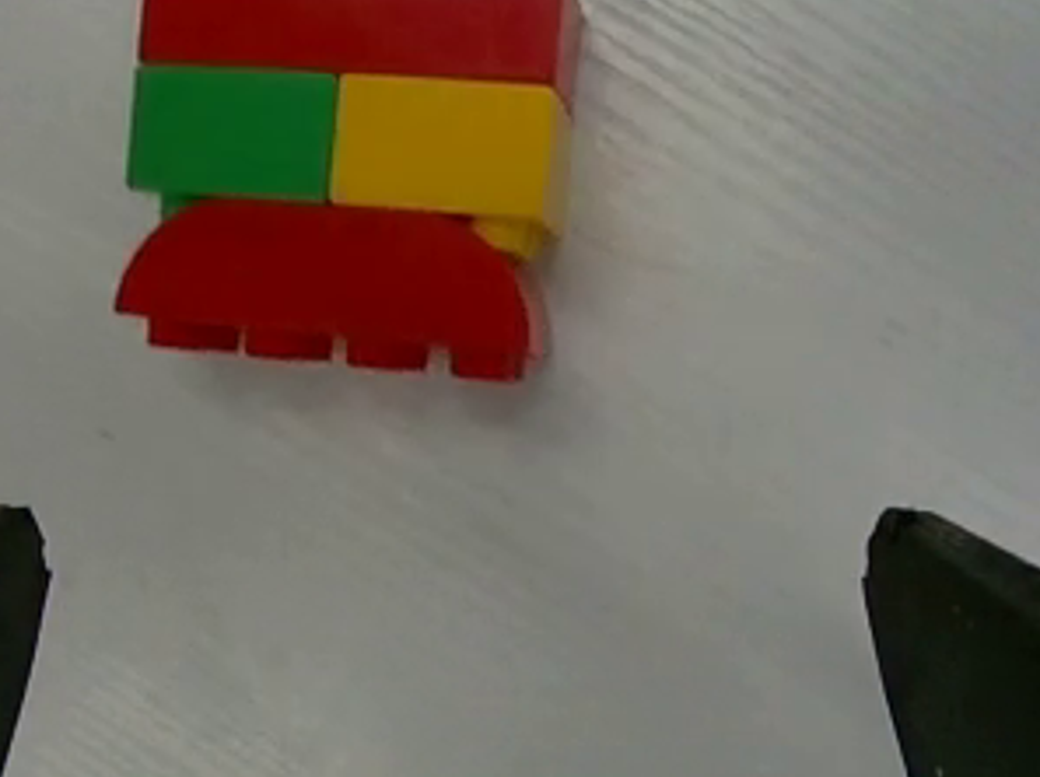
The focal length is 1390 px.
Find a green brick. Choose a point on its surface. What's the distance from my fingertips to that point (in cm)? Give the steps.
Where the fingertips would meet: pixel (446, 541), depth: about 14.9 cm
Green brick: pixel (215, 127), depth: about 20.5 cm
Ahead = object depth - fingertip depth = 20.5 - 14.9 = 5.6 cm
Right of the fingertips: about -3.4 cm
Down from the fingertips: about -5.3 cm
Distance = sqrt(ahead^2 + right^2 + down^2) = sqrt(5.6^2 + (-3.4)^2 + (-5.3)^2) = 8.4 cm
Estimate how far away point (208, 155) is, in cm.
20.5
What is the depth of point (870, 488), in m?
0.22
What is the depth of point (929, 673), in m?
0.13
